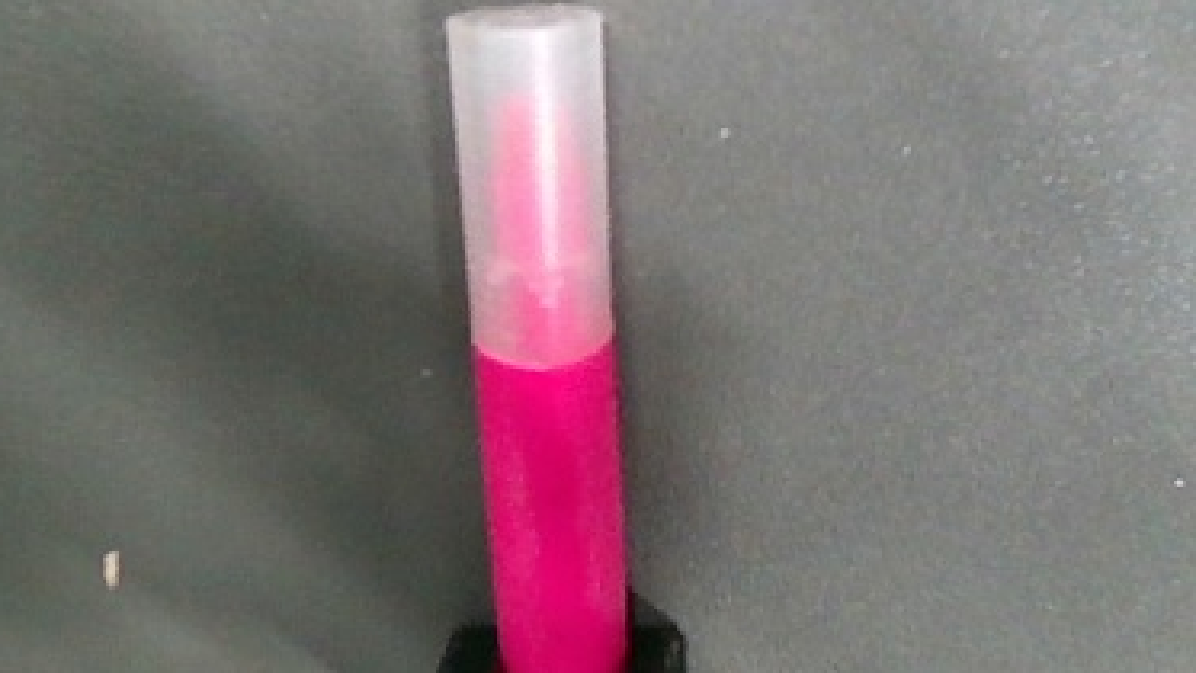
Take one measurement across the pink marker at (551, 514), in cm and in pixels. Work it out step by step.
True span ≈ 1.5 cm
Endpoints: (487, 517), (618, 511)
Span in the image = √((618 - 487)² + (517 - 511)²) = 131 px
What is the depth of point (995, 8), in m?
0.131
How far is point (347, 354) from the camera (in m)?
0.145
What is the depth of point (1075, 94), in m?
0.135
